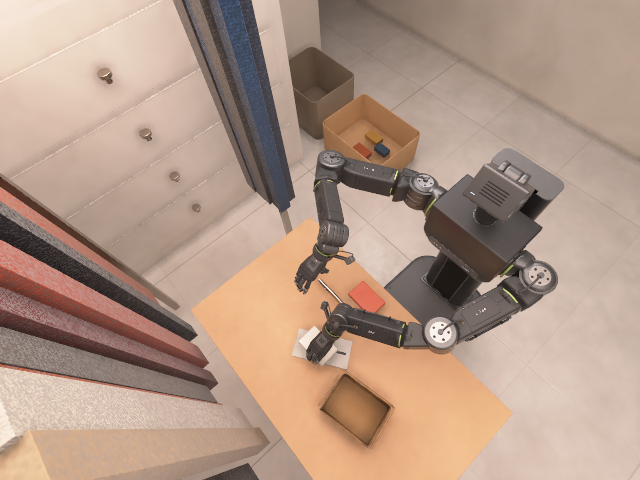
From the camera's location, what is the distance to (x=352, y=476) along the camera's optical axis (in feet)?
3.616

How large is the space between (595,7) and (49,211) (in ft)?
9.772

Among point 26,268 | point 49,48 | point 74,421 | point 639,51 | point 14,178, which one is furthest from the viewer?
point 639,51

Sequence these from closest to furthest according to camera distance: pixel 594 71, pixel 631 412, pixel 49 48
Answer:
1. pixel 49 48
2. pixel 631 412
3. pixel 594 71

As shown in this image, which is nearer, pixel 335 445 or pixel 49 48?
pixel 335 445

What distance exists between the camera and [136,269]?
2.263 metres

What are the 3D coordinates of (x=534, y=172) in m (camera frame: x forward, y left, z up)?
(1.030, -0.610, 0.192)

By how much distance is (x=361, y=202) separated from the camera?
8.102 feet

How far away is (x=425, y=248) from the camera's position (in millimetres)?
2283

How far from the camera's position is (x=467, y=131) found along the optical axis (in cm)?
269.4

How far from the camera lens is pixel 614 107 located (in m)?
2.388

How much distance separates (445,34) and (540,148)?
4.136ft

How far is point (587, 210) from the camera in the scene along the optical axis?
2332 mm

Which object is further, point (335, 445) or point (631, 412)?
point (631, 412)

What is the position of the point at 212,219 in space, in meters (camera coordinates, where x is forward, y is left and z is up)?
(2.442, 0.724, 0.138)

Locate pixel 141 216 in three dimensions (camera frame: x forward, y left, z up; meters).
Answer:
(1.997, 0.983, 0.129)

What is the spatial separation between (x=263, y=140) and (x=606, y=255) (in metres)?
2.145

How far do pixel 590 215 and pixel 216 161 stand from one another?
2356 millimetres

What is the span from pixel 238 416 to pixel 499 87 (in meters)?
2.981

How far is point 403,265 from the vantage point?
2.240 meters

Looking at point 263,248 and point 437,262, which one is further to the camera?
point 263,248

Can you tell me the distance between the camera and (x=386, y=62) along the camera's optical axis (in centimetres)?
309.8

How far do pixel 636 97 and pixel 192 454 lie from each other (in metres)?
3.008
